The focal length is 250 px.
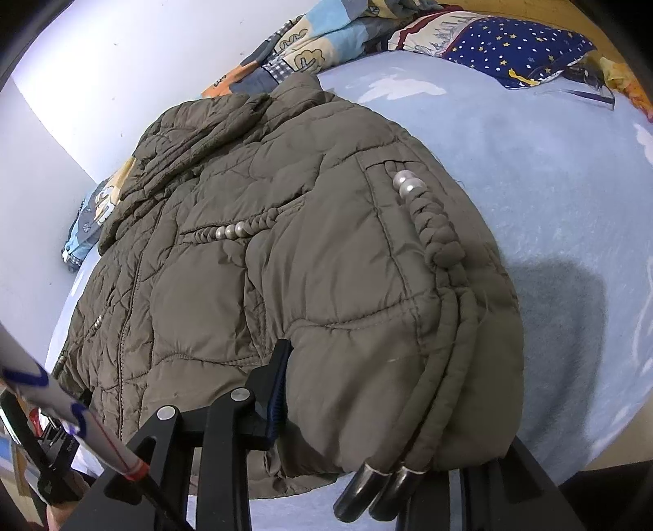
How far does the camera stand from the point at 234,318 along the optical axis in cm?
12.5

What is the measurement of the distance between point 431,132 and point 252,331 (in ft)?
0.700

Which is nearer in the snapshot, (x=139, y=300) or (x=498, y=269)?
(x=498, y=269)

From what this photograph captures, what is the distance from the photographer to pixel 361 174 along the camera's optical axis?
0.115m

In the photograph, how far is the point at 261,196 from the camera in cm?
16.7

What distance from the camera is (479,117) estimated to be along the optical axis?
17.1cm

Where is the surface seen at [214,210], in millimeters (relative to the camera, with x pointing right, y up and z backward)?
(-88, 57, -186)

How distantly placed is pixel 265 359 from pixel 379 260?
0.068 meters

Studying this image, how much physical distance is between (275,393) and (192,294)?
97 millimetres

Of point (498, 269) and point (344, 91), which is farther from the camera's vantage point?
point (344, 91)

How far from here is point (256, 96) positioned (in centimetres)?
28.4

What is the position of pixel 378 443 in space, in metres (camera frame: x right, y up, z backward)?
(0.015, -0.042, -0.054)

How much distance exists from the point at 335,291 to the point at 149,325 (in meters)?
0.148

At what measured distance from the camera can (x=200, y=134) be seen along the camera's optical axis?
26.6cm

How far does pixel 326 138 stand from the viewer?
163 mm

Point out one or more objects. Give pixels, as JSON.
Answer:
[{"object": "navy star-print pillow", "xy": [502, 45]}]

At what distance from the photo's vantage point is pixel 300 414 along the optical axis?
7.4 centimetres

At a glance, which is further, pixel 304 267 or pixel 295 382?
pixel 304 267
